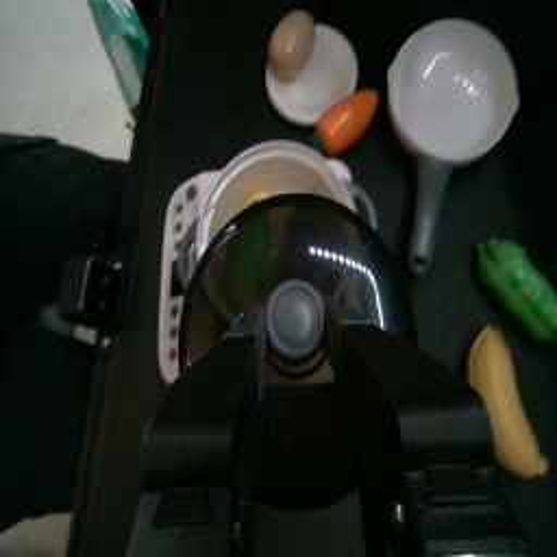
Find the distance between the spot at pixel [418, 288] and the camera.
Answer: 35 cm
